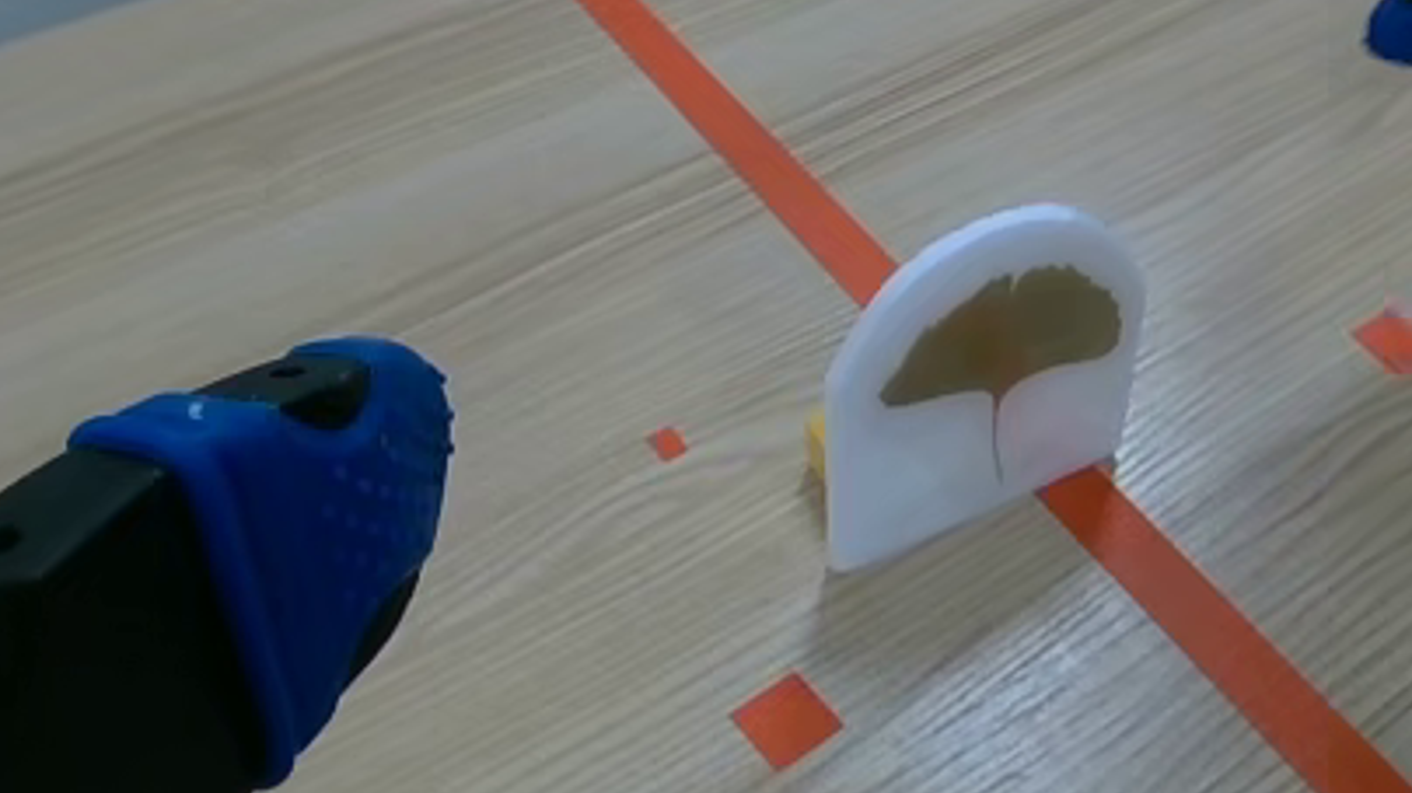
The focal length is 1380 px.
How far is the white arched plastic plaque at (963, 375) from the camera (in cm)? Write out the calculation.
Physical size ~ 8.5 cm
Endpoints: (827, 437), (1143, 294)
Size in the image = sqrt((1143 - 827)**2 + (437 - 294)**2) = 347 px
Distance from the camera = focal length * physical size / size in the image = 1380 * 8.5 / 347 = 33.8 cm
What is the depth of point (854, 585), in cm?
35.2
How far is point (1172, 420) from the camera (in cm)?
39.0
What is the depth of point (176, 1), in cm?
50.9
